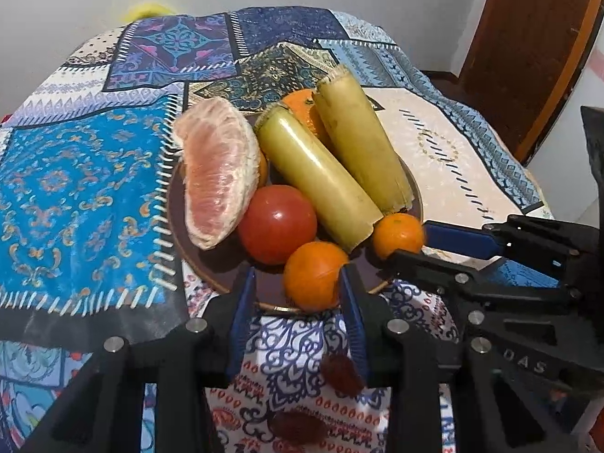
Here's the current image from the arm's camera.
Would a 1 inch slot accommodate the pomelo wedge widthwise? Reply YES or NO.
NO
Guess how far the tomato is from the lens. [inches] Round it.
6 inches
